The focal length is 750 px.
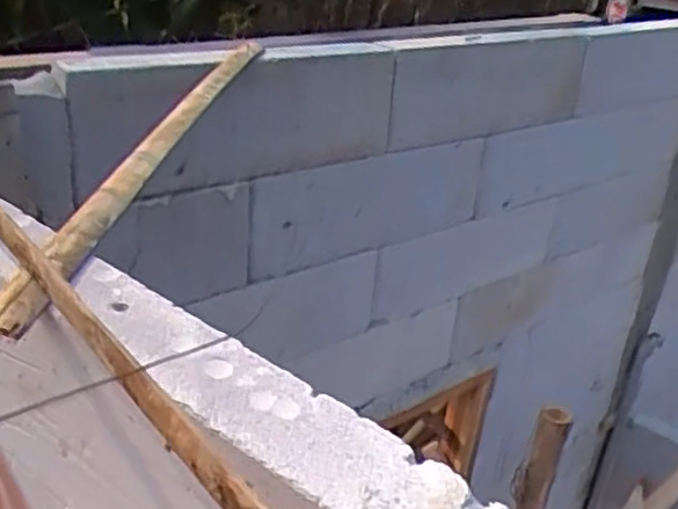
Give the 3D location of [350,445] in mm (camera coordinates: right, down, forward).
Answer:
(7, 118, 465)

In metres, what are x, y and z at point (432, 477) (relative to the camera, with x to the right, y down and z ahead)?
(0.055, 0.132, 0.443)

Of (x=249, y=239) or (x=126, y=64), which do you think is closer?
(x=126, y=64)

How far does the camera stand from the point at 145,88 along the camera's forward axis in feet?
3.898

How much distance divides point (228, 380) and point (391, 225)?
3.991 feet

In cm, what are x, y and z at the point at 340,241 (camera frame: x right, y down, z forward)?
(0.3, -2.7, 161.4)

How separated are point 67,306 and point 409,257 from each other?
1344mm

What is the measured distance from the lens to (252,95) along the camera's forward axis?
1.327m

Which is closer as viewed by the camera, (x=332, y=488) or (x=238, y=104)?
(x=332, y=488)

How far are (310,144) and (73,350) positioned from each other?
0.920m

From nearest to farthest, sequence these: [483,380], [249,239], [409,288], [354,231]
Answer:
[249,239] → [354,231] → [409,288] → [483,380]

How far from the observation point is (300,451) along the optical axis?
45.5cm

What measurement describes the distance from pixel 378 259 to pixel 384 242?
4.2 centimetres

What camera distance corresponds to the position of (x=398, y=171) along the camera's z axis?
1631mm

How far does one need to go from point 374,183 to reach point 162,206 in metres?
0.499

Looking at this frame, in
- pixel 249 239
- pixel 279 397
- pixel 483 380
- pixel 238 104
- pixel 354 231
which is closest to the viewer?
pixel 279 397

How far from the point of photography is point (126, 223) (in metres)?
1.305

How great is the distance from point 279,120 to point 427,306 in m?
0.751

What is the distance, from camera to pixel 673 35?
219.2cm

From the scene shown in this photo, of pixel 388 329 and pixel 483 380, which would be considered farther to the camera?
pixel 483 380

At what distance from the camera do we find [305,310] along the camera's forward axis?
5.407ft

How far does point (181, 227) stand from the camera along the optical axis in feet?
4.390

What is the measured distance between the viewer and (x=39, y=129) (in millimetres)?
1116
